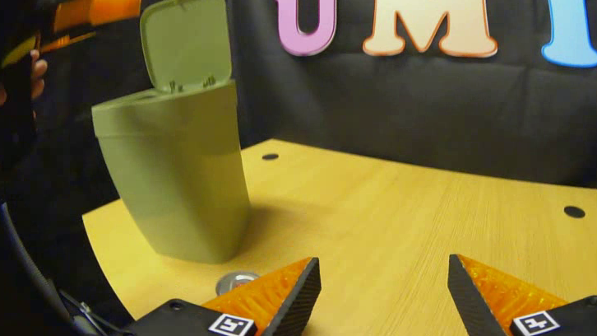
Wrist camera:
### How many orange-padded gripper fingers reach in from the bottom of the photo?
Two

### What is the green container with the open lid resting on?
It is resting on the light wooden table.

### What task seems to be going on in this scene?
Possibly opening or closing a bin's lid

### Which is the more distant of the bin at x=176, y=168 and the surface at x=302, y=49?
The surface at x=302, y=49

